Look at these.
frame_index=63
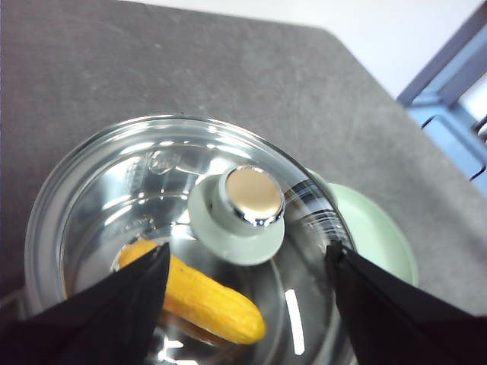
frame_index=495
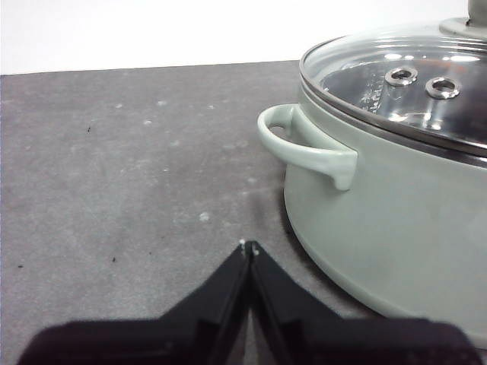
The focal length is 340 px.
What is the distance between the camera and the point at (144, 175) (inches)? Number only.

15

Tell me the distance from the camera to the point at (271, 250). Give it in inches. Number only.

11

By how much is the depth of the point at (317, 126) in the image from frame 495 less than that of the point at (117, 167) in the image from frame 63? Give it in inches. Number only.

3

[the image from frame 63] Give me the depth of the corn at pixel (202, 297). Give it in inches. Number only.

10

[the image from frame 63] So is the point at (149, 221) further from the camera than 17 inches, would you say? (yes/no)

no

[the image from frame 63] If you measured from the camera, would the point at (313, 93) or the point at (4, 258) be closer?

point at (4, 258)

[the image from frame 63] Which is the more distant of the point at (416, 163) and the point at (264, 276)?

point at (416, 163)

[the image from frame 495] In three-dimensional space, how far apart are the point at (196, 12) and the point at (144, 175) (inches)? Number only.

17

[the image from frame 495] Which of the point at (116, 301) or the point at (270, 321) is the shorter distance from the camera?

point at (270, 321)

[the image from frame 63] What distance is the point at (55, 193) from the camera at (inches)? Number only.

9

